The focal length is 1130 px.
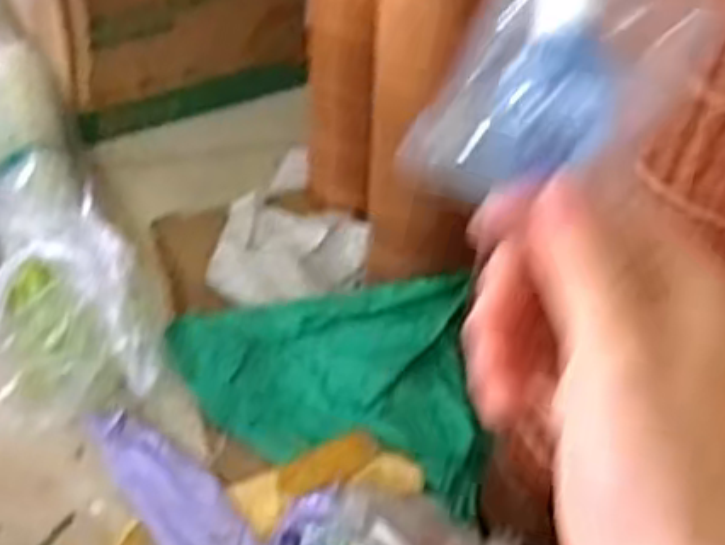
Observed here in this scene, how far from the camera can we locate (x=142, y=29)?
1.094m

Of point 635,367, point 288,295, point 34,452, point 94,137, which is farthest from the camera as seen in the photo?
point 94,137

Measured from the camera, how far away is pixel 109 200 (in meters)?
1.157

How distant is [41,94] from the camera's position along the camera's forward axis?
3.640 feet

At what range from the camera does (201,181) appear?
1190 millimetres

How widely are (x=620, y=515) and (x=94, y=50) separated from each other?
0.894 metres

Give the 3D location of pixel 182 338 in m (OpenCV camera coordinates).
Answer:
(-0.165, 0.060, 1.044)

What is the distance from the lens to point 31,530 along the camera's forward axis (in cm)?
96.5

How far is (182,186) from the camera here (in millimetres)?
1183

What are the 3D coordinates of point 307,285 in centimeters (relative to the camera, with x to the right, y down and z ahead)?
(-5.4, 1.2, 109.6)

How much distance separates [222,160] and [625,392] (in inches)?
37.41

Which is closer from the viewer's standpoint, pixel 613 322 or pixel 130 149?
pixel 613 322

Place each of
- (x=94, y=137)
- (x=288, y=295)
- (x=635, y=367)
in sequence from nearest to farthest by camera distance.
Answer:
(x=635, y=367) → (x=288, y=295) → (x=94, y=137)

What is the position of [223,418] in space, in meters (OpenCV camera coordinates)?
(-0.124, 0.130, 1.022)

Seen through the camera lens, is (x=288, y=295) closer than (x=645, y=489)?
No

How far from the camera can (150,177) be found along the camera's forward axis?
1.184m

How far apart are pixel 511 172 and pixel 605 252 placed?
0.034 m

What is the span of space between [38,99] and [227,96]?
8.99 inches

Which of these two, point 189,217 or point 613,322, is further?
point 189,217

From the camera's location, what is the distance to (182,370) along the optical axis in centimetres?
103.7

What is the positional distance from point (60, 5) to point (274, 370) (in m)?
0.390

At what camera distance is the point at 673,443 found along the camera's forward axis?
289mm
